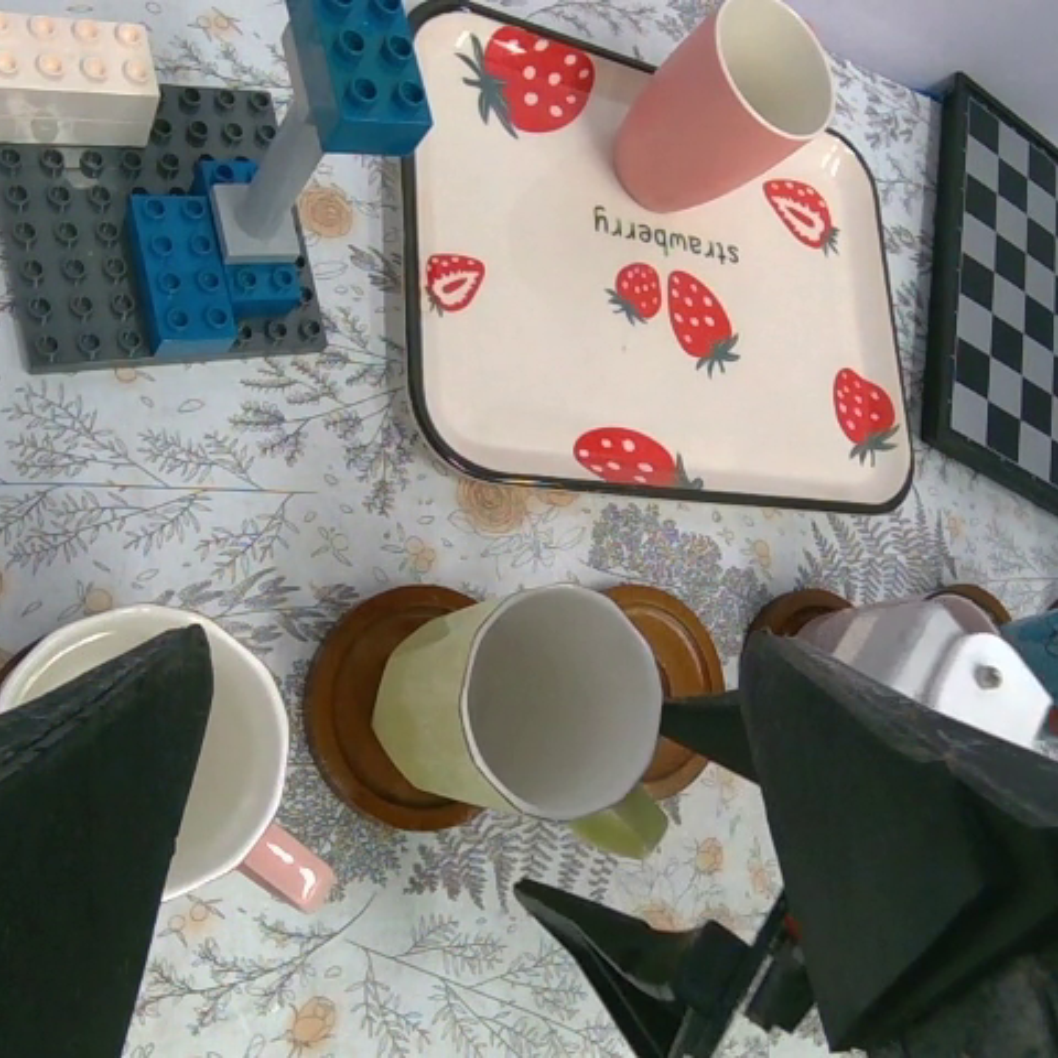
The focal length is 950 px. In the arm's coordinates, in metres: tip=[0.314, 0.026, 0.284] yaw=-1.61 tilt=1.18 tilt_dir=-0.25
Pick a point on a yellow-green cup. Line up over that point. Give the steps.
Yellow-green cup: pixel (521, 684)
Spot straight below the gripper: (233, 719)
Offset right in the image ~ 0.130 m
Offset up in the image ~ 0.023 m
Image right, in the arm's axes = (cos(yaw), sin(yaw)) = (cos(-1.61), sin(-1.61)) = (-0.039, -0.999)
Image up, in the arm's axes = (-sin(yaw), cos(yaw)) = (0.999, -0.039)
Move = offset right * image right + offset up * image up = 0.130 * (-0.039, -0.999) + 0.023 * (0.999, -0.039) = (0.018, -0.131) m
Target = tip + move = (0.314, 0.026) + (0.018, -0.131) = (0.332, -0.105) m
Length of the move = sqrt(0.018**2 + (-0.131)**2) = 0.132 m
Lined up already (within 0.02 m)? 0.132 >= 0.02, so no
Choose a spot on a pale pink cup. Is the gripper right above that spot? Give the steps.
Pale pink cup: pixel (735, 104)
Spot straight below the gripper: (233, 719)
Offset right in the image ~ 0.220 m
Offset up in the image ~ 0.305 m
Image right, in the arm's axes = (cos(yaw), sin(yaw)) = (cos(-1.61), sin(-1.61)) = (-0.039, -0.999)
Image up, in the arm's axes = (-sin(yaw), cos(yaw)) = (0.999, -0.039)
Move = offset right * image right + offset up * image up = 0.220 * (-0.039, -0.999) + 0.305 * (0.999, -0.039) = (0.296, -0.232) m
Target = tip + move = (0.314, 0.026) + (0.296, -0.232) = (0.610, -0.206) m
Length of the move = sqrt(0.296**2 + (-0.232)**2) = 0.376 m
Lined up (within 0.02 m)? 0.376 >= 0.02, so no
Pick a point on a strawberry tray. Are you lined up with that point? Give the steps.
Strawberry tray: pixel (657, 358)
Spot straight below the gripper: (233, 719)
Offset right in the image ~ 0.249 m
Offset up in the image ~ 0.219 m
Image right, in the arm's axes = (cos(yaw), sin(yaw)) = (cos(-1.61), sin(-1.61)) = (-0.039, -0.999)
Image up, in the arm's axes = (-sin(yaw), cos(yaw)) = (0.999, -0.039)
Move = offset right * image right + offset up * image up = 0.249 * (-0.039, -0.999) + 0.219 * (0.999, -0.039) = (0.209, -0.257) m
Target = tip + move = (0.314, 0.026) + (0.209, -0.257) = (0.523, -0.231) m
Length of the move = sqrt(0.209**2 + (-0.257)**2) = 0.331 m
Lined up (within 0.02 m)? 0.331 >= 0.02, so no
